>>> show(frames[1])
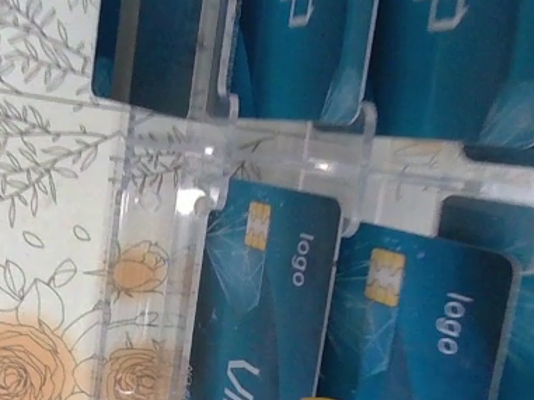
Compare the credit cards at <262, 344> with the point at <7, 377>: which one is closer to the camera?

credit cards at <262, 344>

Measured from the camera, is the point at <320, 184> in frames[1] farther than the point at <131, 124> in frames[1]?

No.

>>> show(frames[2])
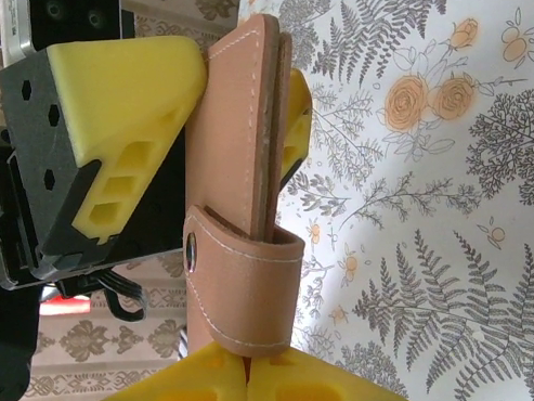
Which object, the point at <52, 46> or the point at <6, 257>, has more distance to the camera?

point at <6, 257>

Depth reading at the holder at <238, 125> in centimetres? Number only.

8.8

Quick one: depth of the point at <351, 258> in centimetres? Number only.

34.6

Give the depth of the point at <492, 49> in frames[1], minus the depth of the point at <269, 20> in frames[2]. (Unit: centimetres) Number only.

2.4

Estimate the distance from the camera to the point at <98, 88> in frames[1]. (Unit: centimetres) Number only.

12.3

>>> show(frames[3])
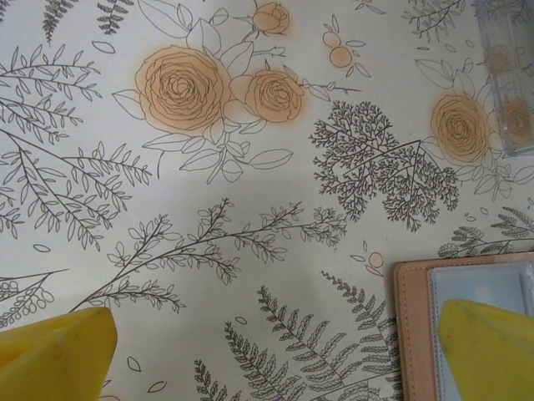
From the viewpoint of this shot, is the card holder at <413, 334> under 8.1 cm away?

No.

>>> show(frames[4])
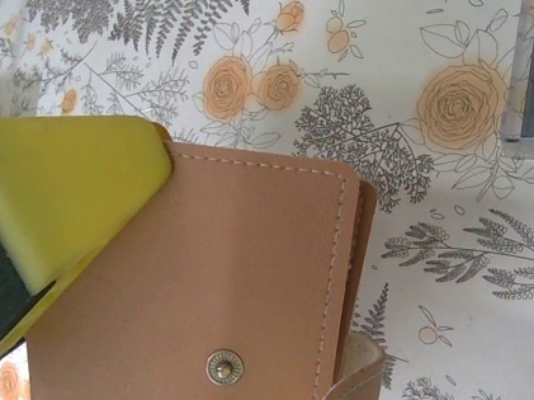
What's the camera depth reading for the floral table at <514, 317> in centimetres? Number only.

19.3

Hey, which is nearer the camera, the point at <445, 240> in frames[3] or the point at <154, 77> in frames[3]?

point at <154, 77> in frames[3]

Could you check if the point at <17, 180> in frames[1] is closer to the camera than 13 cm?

No.

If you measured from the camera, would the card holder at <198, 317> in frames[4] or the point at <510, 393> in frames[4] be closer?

card holder at <198, 317> in frames[4]

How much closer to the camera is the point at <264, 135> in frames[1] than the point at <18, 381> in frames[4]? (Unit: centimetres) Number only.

30.0

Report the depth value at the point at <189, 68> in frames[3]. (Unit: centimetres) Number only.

14.3

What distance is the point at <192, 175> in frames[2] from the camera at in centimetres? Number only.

11.6

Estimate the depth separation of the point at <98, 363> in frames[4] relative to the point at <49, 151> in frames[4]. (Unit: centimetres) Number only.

2.1

